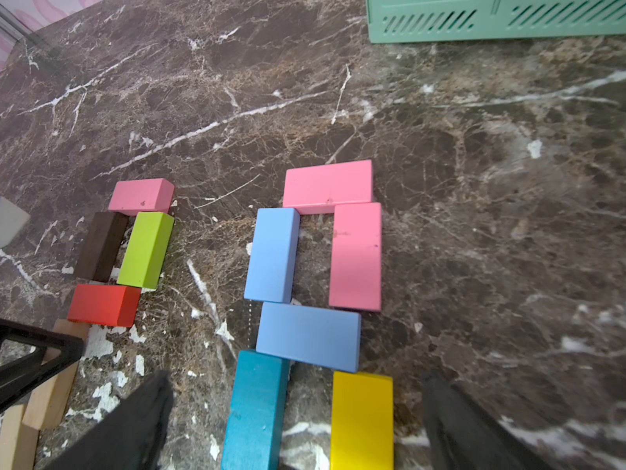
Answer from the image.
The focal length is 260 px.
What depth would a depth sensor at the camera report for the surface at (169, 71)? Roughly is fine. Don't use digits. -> Thirty centimetres.
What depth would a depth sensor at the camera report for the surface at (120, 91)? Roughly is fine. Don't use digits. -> Thirty-two centimetres.
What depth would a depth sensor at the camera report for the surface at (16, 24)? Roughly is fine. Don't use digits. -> Fifty-one centimetres.
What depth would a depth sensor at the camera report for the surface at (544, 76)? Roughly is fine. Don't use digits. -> Eighteen centimetres.
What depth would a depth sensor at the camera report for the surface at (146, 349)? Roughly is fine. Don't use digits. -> Twenty centimetres.
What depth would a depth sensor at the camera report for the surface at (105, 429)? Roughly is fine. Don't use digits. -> Six centimetres.
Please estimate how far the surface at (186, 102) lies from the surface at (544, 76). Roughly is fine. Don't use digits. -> Thirty centimetres.
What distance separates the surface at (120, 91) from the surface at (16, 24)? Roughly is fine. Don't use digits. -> Forty-eight centimetres.
